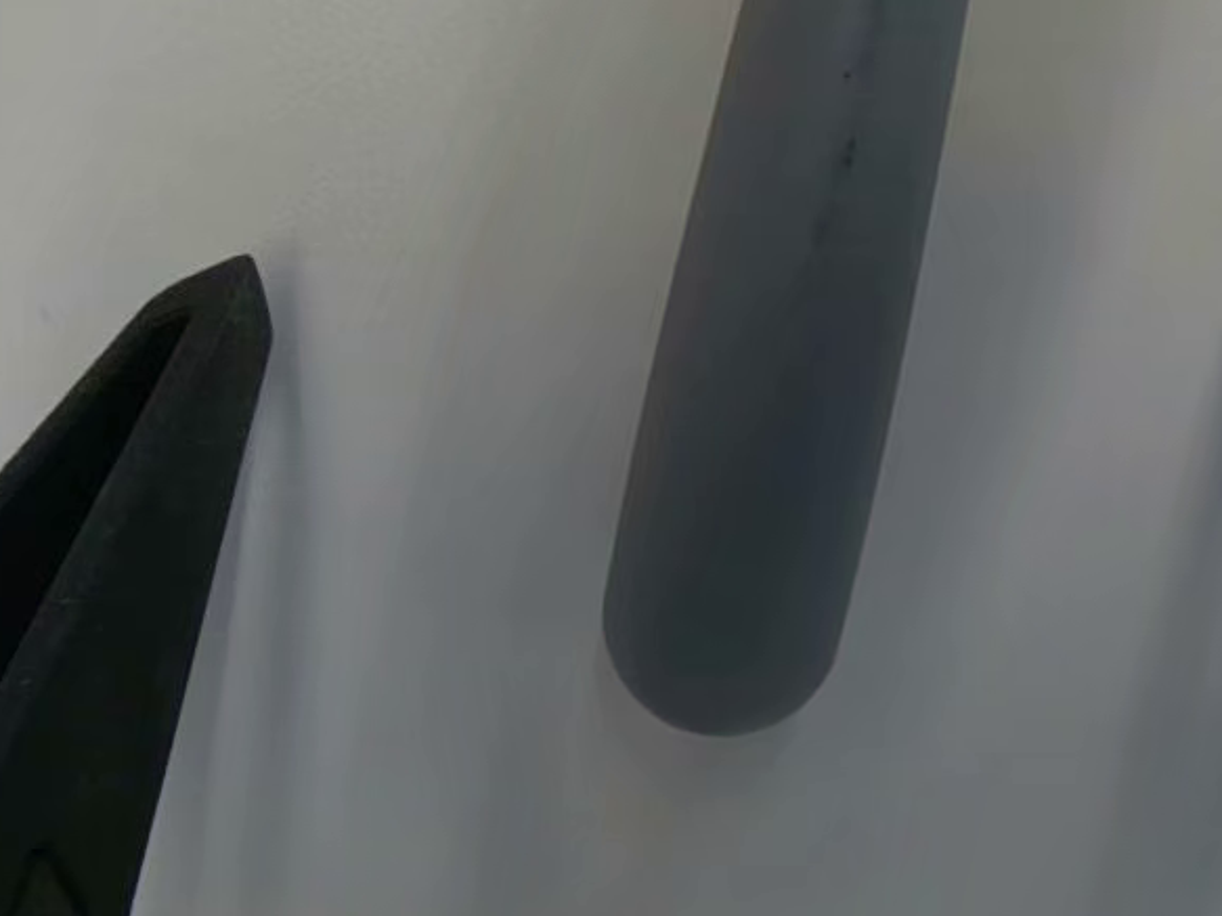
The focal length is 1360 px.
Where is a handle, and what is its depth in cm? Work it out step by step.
Location: (761, 432)
Endpoints: (680, 254), (910, 303)
Apparent size = sqrt((910 - 680)**2 + (303 - 254)**2) = 235 px
Real size ~ 2.1 cm
Depth = focal length * real size / apparent size = 1360 * 2.1 / 235 = 12.2 cm
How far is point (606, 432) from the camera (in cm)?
14.0
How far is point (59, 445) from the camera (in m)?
0.09
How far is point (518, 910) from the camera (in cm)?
15.7
